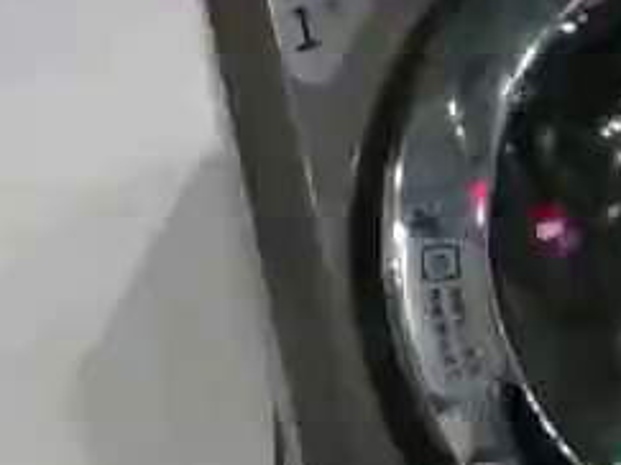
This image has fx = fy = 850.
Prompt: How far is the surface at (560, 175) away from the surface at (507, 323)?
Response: 123 mm.

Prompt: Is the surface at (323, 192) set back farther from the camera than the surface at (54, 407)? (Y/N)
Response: N.

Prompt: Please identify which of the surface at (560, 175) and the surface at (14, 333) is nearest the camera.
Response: The surface at (560, 175).

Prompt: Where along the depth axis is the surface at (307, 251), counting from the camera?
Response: 597 mm.

